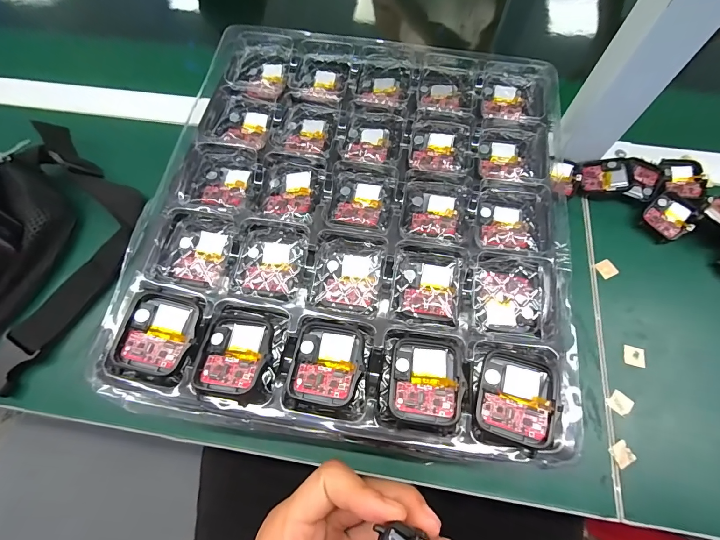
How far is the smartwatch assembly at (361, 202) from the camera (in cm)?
23.8
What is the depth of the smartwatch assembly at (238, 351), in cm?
18.9
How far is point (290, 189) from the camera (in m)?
0.23
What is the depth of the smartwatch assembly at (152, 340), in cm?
19.2
